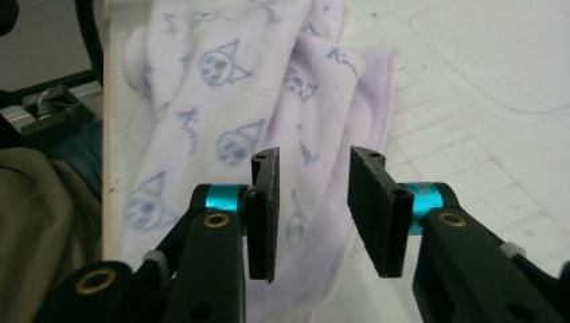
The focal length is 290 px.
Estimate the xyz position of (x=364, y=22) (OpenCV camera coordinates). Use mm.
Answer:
(76, -130, 270)

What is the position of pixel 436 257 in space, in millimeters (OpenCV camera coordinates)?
(34, 21, 64)

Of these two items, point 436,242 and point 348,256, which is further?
point 348,256

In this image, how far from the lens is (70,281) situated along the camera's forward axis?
0.176 ft

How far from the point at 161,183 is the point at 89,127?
279 mm

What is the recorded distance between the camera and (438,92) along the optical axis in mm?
215

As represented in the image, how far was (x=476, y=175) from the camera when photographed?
0.180 m

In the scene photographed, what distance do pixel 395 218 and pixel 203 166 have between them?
0.119 m

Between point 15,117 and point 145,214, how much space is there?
1285mm

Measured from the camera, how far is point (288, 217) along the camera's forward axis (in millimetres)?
165

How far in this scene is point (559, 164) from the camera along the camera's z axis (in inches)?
6.99

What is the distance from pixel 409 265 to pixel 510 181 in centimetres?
8.5

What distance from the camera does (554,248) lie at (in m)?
0.153

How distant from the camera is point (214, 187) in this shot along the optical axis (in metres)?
0.087

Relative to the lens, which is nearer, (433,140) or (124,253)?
(124,253)

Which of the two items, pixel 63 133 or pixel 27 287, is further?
pixel 63 133

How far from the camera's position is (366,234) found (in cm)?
9.4
